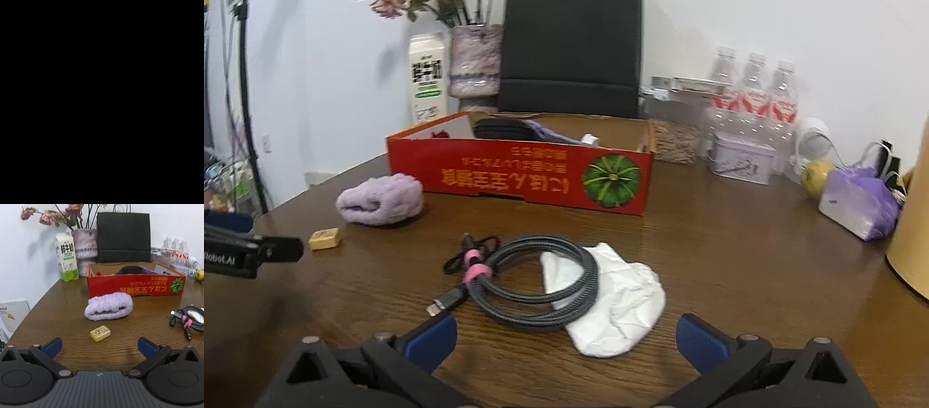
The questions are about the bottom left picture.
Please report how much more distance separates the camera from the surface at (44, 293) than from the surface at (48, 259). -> 11.2 cm
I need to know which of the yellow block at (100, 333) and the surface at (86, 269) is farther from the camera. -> The surface at (86, 269)
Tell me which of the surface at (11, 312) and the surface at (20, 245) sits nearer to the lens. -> The surface at (20, 245)
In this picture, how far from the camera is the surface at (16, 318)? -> 82.9 cm
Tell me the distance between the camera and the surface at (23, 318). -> 82.8 cm
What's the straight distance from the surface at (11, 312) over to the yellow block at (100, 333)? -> 96.9 cm
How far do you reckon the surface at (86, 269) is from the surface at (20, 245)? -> 50.6 cm
